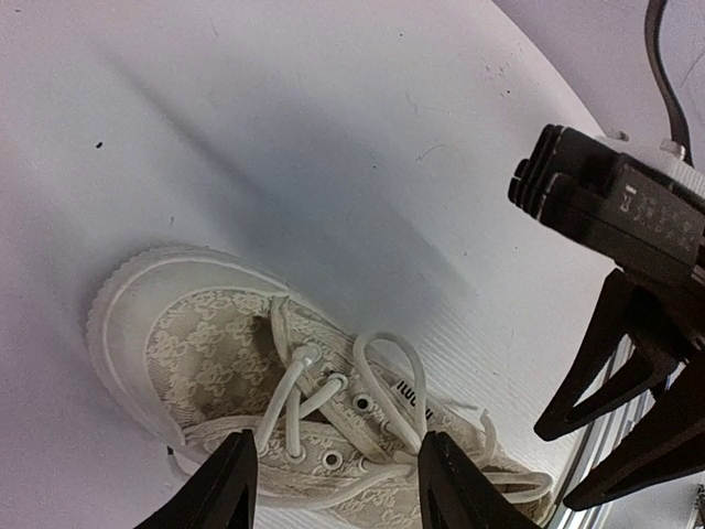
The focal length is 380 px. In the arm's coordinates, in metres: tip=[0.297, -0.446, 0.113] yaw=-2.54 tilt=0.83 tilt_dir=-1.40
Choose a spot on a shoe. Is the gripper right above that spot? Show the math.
Shoe: pixel (208, 342)
Where the gripper would land: (291, 422)
Offset right in the picture ≈ -0.032 m
Offset up in the picture ≈ 0.031 m
Picture right, in the arm's axes = (cos(yaw), sin(yaw)) = (cos(-2.54), sin(-2.54)) = (-0.824, -0.566)
Picture up, in the arm's axes = (-sin(yaw), cos(yaw)) = (0.566, -0.824)
Move = offset right × picture right + offset up × picture up = -0.032 × (-0.824, -0.566) + 0.031 × (0.566, -0.824) = (0.044, -0.007) m
Goal = tip + move = (0.297, -0.446) + (0.044, -0.007) = (0.341, -0.453) m
Length of the move = √(0.044² + (-0.007)²) = 0.045 m
Lined up (within 0.02 m)? 0.045 ≥ 0.02, so no
